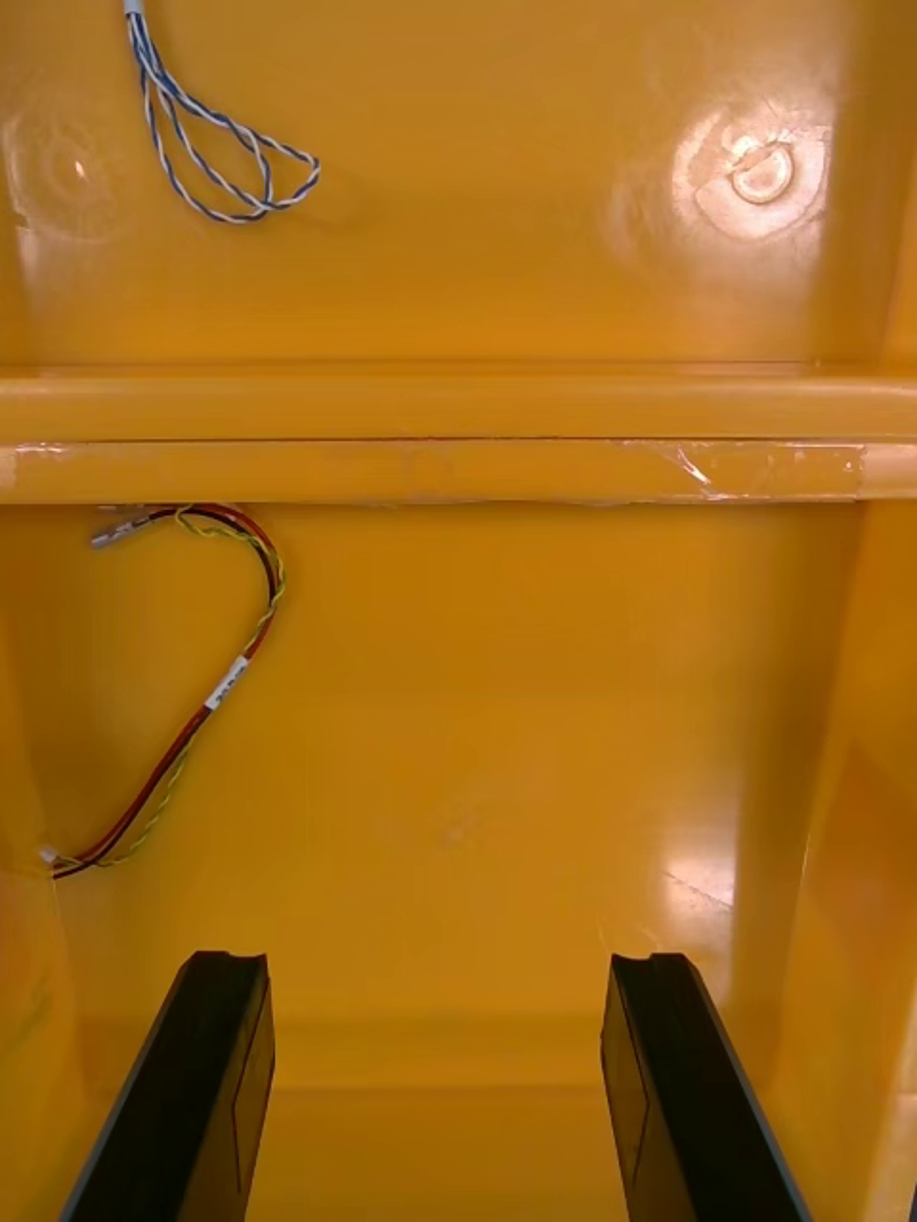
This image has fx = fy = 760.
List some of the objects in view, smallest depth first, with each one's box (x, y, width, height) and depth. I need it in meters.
blue and white cable: [124, 0, 197, 225]; 0.216 m
red and black cable: [52, 502, 233, 378]; 0.255 m
yellow plastic bin: [0, 0, 917, 1222]; 0.265 m

